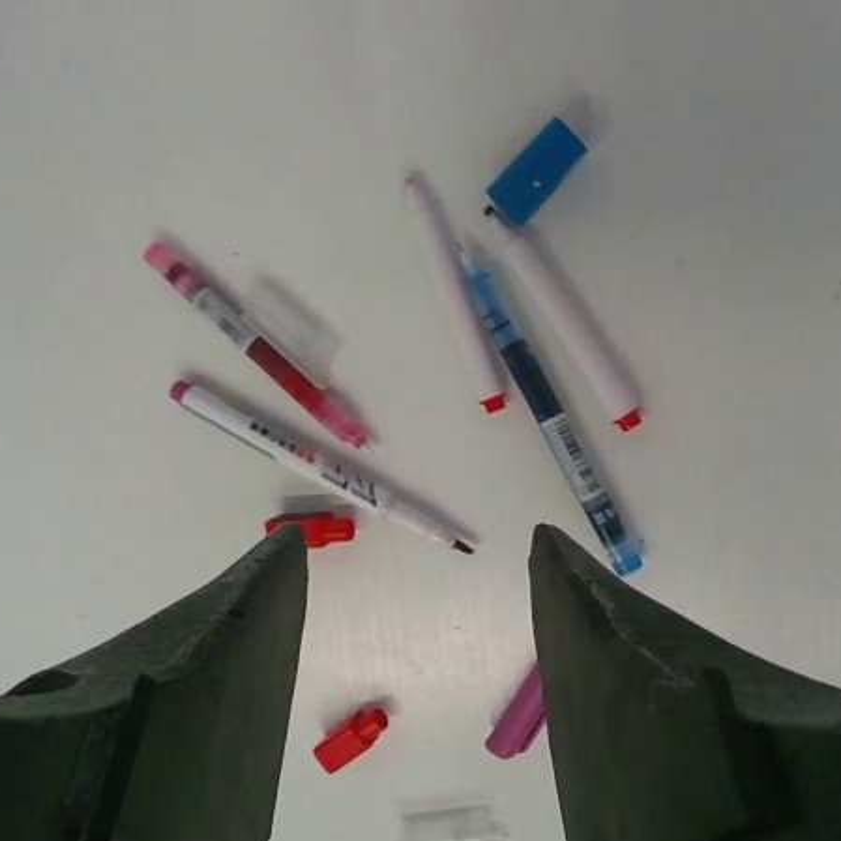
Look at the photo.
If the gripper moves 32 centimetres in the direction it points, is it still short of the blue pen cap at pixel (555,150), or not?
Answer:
No
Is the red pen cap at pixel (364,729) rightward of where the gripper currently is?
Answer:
No
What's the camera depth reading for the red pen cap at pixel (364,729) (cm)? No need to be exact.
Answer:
Maybe 29 centimetres.
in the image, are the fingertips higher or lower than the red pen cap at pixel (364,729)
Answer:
In the image, the fingertips appear higher than the red pen cap at pixel (364,729).
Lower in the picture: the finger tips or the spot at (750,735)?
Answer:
The spot at (750,735) is lower in the picture.
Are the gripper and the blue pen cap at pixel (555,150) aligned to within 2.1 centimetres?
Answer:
No
